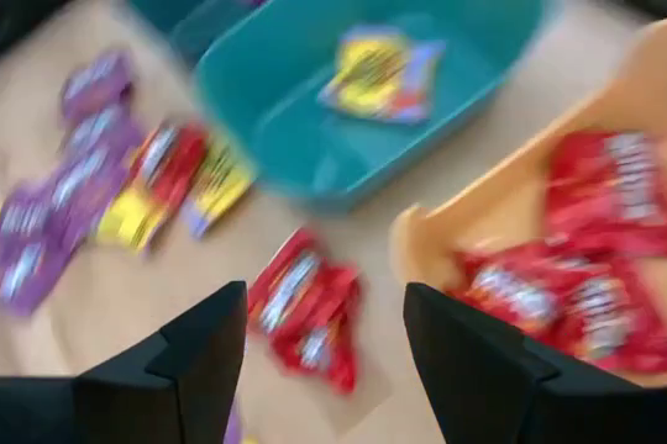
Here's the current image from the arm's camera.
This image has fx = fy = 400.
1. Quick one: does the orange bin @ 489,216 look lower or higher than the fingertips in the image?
higher
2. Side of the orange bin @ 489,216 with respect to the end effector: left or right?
right
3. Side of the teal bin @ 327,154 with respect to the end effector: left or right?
right
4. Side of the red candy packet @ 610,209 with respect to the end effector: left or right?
right
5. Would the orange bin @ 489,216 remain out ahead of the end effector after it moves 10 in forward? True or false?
false
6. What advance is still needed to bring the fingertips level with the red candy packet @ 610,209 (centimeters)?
approximately 12.5 cm
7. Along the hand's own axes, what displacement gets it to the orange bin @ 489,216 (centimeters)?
12.2 cm right / 3.0 cm down / 15.1 cm forward
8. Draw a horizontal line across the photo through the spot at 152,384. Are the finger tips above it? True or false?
true
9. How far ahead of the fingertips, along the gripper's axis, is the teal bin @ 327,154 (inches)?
approximately 8.5 in
